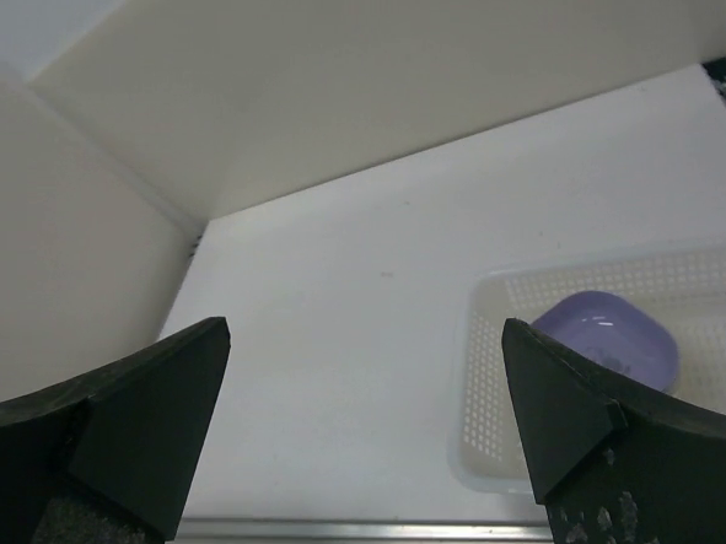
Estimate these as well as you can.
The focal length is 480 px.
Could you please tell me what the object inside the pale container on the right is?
A shallow purple dish
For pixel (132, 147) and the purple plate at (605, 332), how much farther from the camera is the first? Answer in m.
My estimate is 0.549 meters.
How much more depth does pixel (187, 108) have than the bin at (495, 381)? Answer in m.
The gap is 0.398 meters.
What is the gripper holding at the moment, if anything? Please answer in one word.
Nothing
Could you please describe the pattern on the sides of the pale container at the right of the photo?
Its sides are covered with a grid of small holes.
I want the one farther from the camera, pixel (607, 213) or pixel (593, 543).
Pixel (607, 213), I'd say.
